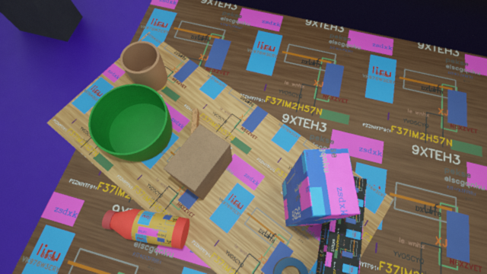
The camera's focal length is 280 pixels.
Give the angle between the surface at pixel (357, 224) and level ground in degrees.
0
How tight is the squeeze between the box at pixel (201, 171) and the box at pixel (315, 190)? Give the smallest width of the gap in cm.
10.2
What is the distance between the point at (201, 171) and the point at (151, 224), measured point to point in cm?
11.9
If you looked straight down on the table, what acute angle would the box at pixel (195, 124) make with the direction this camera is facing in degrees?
1
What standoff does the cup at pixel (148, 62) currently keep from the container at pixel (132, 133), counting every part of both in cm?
1.7
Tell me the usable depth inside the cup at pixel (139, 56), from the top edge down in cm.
6.9
